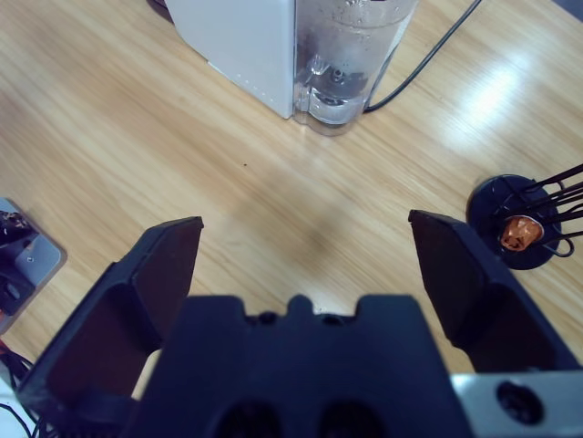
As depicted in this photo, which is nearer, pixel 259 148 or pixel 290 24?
pixel 290 24

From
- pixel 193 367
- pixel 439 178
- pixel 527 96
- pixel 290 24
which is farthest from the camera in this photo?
pixel 527 96

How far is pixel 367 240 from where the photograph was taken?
302 mm

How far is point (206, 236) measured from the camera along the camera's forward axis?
294 mm

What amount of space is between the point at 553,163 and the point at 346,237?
0.918 feet

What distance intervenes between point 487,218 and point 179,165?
353mm

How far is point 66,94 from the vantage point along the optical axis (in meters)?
0.318

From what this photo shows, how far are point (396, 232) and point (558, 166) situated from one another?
230mm

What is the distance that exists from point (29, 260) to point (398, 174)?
0.410 metres

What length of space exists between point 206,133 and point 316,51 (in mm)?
161

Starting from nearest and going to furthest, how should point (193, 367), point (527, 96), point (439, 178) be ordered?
point (193, 367) < point (439, 178) < point (527, 96)

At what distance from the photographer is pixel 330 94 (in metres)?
0.255

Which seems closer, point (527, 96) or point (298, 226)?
point (298, 226)

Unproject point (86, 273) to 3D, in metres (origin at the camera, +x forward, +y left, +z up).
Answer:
(0.281, 0.222, -0.043)

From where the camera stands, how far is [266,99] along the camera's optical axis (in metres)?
0.312

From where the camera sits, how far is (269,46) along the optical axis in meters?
0.235

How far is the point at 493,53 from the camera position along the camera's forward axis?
0.355 meters

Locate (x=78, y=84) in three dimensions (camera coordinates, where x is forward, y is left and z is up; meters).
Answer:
(0.321, 0.268, 0.179)

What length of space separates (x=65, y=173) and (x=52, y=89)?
115 mm

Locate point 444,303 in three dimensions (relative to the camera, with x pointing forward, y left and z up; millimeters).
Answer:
(93, -50, -24)

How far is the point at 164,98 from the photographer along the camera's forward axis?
0.323m

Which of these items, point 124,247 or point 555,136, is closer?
point 124,247

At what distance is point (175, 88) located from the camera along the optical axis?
1.069 feet
